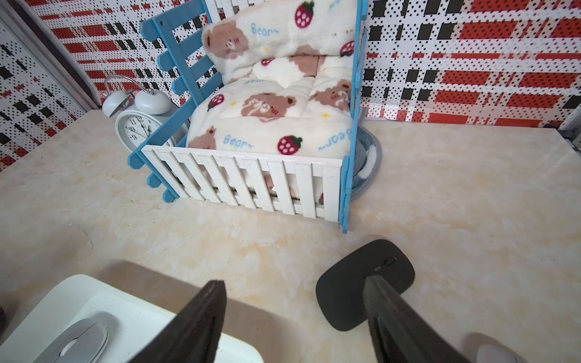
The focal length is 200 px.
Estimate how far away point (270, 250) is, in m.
0.276
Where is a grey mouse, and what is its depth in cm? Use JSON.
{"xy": [79, 344], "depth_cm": 21.4}
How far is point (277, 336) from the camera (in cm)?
21.6
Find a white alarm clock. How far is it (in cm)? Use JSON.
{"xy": [148, 111], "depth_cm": 32.2}
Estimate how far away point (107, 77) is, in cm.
61.3
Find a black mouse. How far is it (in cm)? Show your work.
Position in the image: (378, 259)
Edge pixels: (322, 312), (402, 252)
Apparent span = √((402 - 322)² + (312 - 252)²) = 100 px
Real span ≈ 11.3 cm
Depth = focal length × real span / apparent span = 200 × 11.3 / 100 = 22.6 cm
